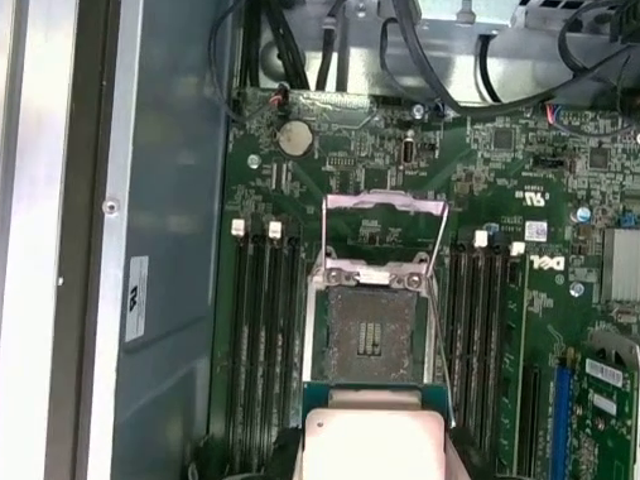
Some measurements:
What's the distance from my viewpoint to the spot at (337,174), in inches? Answer in a sentence. It's roughly 11.6 inches from the lens.
What's the distance from my viewpoint to the spot at (274,25), in inches? Answer in a sentence. It's roughly 12.0 inches from the lens.
What's the distance from my viewpoint to the spot at (235,283), in inches? Answer in a sentence. It's roughly 11.5 inches from the lens.
